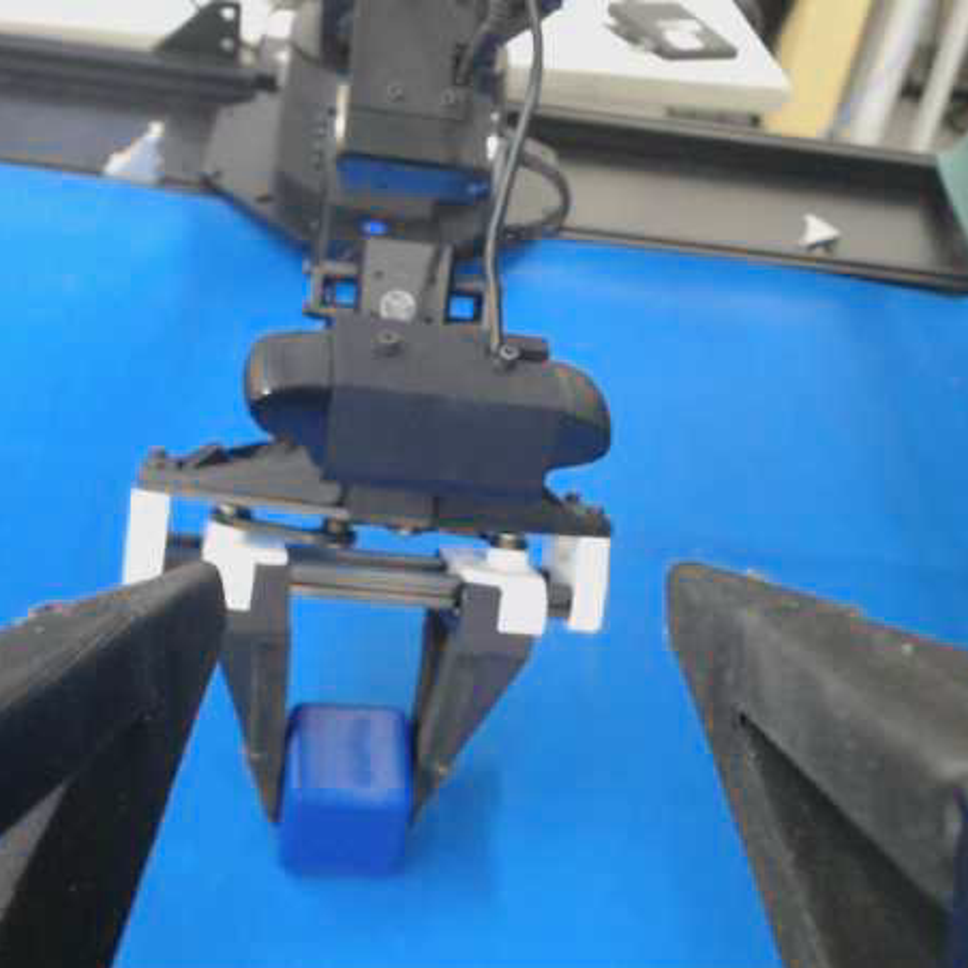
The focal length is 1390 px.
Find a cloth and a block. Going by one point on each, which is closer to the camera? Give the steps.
Cloth: at (5, 386), depth: about 60.9 cm
Block: at (348, 791), depth: about 41.8 cm
Compare the depths: 41.8 < 60.9
Closer: block
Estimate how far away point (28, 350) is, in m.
0.633
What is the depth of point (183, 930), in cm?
42.5
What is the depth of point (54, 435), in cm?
59.0
